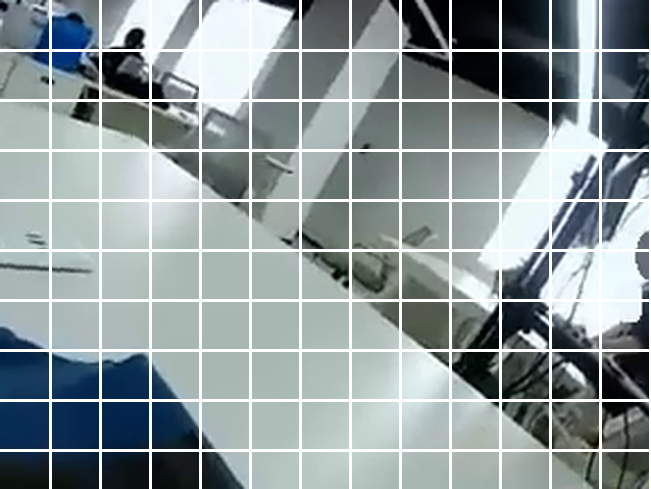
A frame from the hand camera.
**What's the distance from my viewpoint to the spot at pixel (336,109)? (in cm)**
~425 cm

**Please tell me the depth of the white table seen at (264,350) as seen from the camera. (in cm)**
~36 cm

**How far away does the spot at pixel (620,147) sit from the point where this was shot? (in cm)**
~77 cm

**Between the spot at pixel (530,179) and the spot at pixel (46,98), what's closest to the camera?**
the spot at pixel (46,98)

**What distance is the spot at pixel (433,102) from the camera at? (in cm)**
~495 cm

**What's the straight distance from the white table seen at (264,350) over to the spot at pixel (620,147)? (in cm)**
~79 cm

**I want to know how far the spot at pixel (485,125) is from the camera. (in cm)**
~474 cm

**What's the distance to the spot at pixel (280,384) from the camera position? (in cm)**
~32 cm

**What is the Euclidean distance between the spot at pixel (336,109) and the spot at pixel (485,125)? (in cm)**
~165 cm

